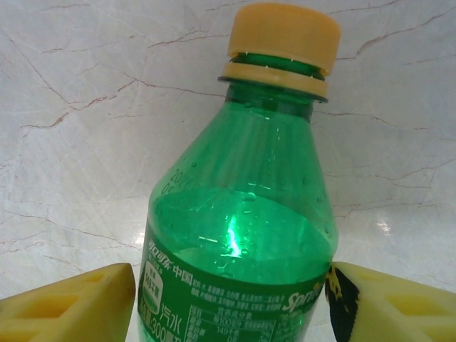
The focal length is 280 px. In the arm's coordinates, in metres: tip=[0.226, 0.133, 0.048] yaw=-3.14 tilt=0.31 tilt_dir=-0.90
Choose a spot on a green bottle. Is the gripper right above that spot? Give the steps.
Green bottle: at (241, 238)
Spot straight below the gripper: (229, 277)
Error right in the picture: about 0.007 m
Error up in the picture: about 0.024 m
Picture right, in the arm's axes = (cos(yaw), sin(yaw)) = (cos(-3.14), sin(-3.14)) = (-1.000, -0.002)
Picture up, in the arm's axes = (-sin(yaw), cos(yaw)) = (0.002, -1.000)
Move = error right * picture right + error up * picture up = 0.007 * (-1.000, -0.002) + 0.024 * (0.002, -1.000) = (-0.007, -0.024) m
New position = tip + move = (0.226, 0.133) + (-0.007, -0.024) = (0.219, 0.109) m
Distance to move = sqrt((-0.007)^2 + (-0.024)^2) = 0.025 m
Lined up (within 0.02 m)? 0.025 >= 0.02, so no
